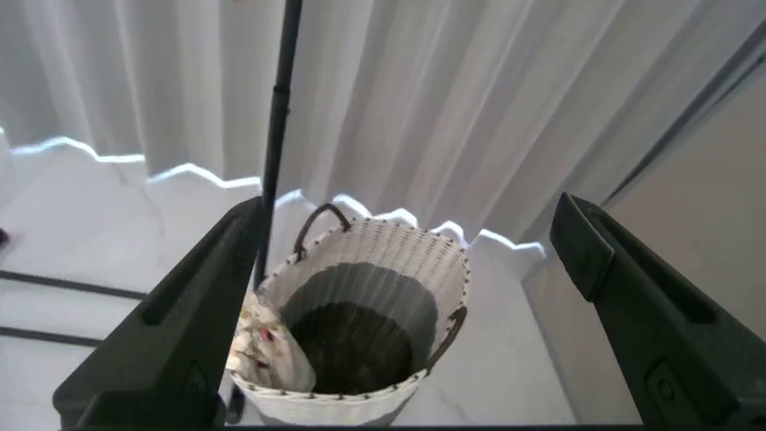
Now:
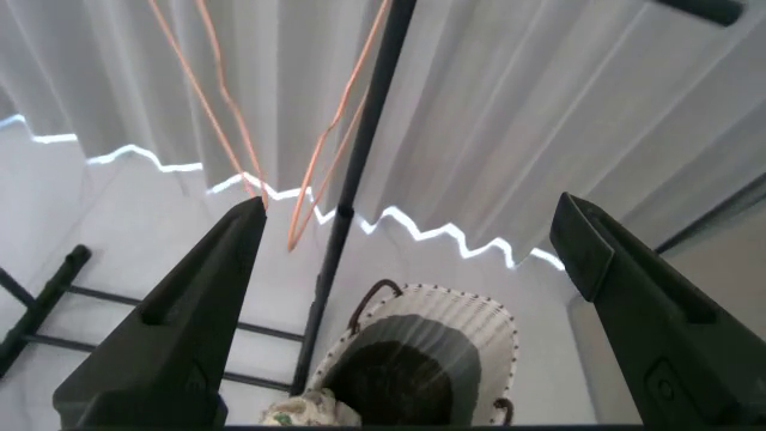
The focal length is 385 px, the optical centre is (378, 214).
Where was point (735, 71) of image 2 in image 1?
[628, 31]
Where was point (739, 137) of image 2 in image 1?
[643, 96]
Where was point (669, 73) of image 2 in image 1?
[576, 33]
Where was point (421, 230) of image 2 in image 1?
[373, 216]
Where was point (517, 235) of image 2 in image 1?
[465, 216]
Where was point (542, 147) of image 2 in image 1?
[477, 114]
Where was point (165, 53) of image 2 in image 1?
[104, 28]
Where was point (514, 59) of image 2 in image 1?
[441, 21]
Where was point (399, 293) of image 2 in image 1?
[346, 227]
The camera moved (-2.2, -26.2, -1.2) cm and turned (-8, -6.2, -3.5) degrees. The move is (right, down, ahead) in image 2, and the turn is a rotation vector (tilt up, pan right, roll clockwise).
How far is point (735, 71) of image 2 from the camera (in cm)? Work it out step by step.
In image 1: (628, 31)
Lens distortion: too large to triangulate
Estimated depth ≈ 91.9 cm
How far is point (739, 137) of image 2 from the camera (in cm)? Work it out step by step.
In image 1: (643, 96)
Lens distortion: too large to triangulate
Estimated depth ≈ 106.4 cm
